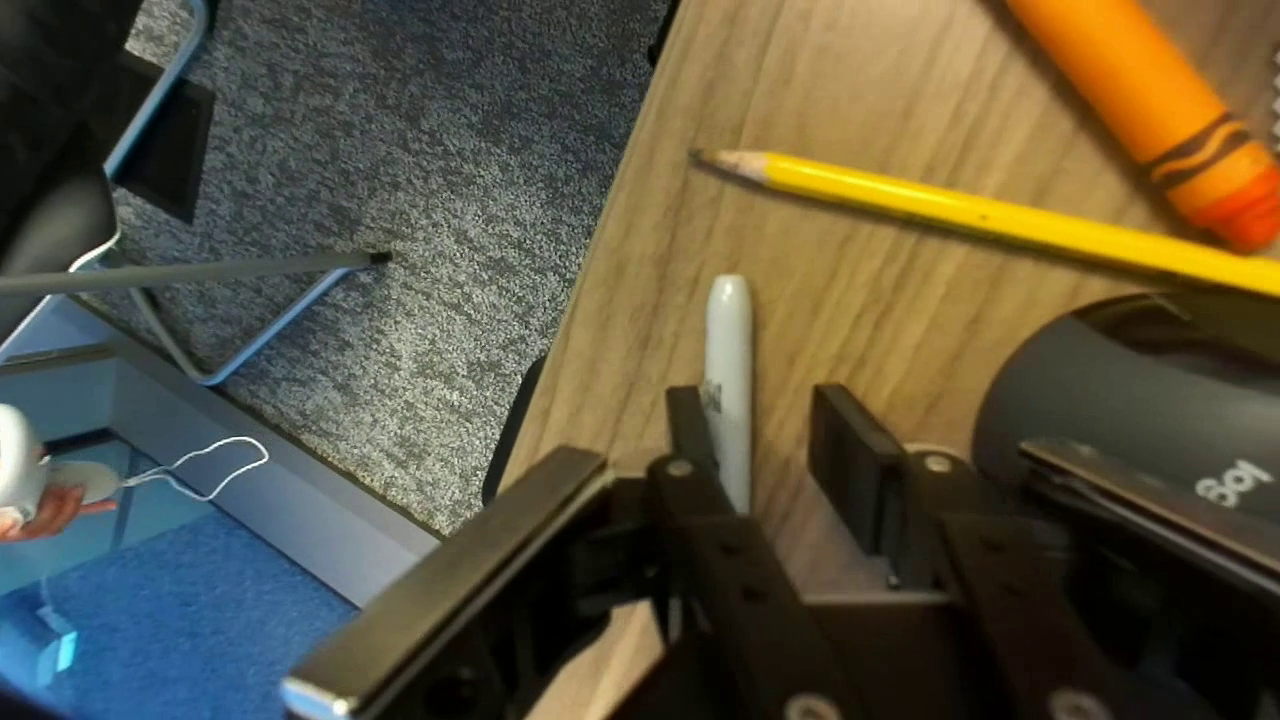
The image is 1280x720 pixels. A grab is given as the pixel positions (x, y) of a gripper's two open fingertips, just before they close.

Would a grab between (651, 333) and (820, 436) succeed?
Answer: Yes

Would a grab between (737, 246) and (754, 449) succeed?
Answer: Yes

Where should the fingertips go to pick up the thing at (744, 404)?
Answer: [[673, 349], [805, 351]]

